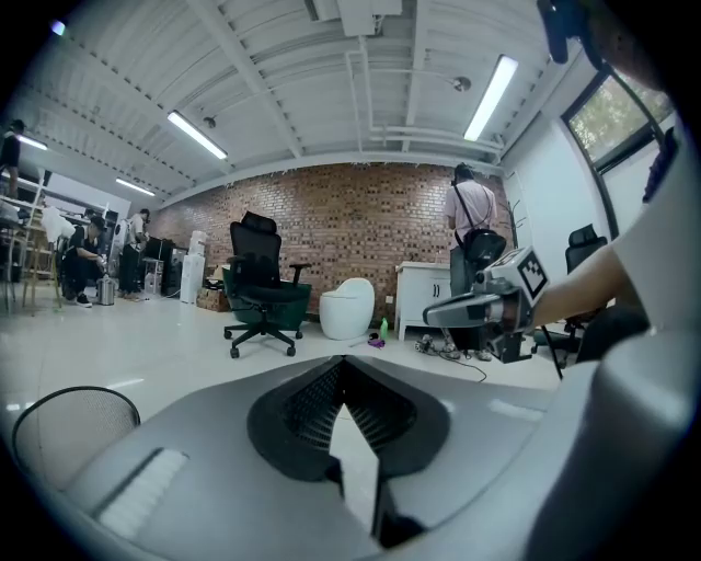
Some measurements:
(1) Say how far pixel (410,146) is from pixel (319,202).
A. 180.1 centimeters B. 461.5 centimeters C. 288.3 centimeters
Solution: A.
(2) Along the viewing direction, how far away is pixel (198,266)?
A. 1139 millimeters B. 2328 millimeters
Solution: B.
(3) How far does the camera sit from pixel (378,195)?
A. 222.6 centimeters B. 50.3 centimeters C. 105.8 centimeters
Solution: A.
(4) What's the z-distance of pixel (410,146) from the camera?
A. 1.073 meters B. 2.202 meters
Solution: B.
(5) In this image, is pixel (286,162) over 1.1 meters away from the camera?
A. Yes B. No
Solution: A.
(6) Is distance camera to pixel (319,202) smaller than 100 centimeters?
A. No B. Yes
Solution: A.
